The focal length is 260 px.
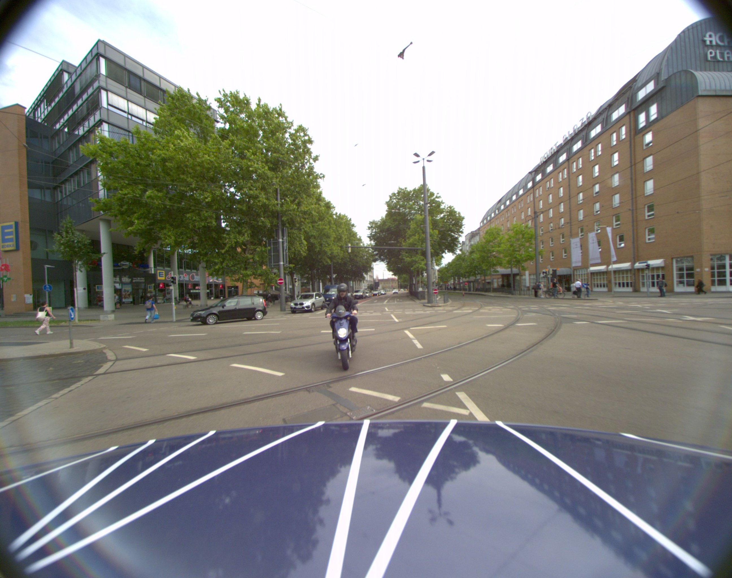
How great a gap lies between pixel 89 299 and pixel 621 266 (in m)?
67.0

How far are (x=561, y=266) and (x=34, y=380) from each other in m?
59.7

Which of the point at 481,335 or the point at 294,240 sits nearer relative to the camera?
the point at 481,335

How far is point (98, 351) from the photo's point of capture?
308 inches

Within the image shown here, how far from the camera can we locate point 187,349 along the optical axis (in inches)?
320

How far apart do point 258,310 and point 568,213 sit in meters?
52.4

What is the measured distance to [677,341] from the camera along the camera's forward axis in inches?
273

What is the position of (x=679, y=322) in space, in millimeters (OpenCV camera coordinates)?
(12023, 1179, 9920)

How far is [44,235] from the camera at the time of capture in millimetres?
31600

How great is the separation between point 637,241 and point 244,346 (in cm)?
4475

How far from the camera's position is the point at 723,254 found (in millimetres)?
25068

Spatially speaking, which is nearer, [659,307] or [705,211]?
[659,307]

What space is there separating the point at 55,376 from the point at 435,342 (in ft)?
30.8

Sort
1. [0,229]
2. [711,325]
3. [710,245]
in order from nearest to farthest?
[711,325], [710,245], [0,229]

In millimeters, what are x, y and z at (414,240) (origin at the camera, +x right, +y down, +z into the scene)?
(6288, -6709, 33916)

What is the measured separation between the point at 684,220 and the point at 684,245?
2566mm

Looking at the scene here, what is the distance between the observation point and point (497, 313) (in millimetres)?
15374

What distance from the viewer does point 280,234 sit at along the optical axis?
23225 mm

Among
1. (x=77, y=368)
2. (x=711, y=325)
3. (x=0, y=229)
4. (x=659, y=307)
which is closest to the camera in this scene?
(x=77, y=368)

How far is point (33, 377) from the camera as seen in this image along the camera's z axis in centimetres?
588

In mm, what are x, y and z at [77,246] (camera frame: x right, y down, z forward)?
(-20582, -3209, 18226)

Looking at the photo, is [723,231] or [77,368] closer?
[77,368]

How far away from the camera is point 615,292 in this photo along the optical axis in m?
33.4
